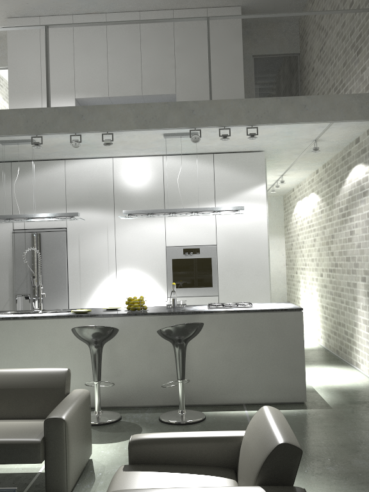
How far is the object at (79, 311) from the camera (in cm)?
614.5
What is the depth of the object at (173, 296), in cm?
651.2
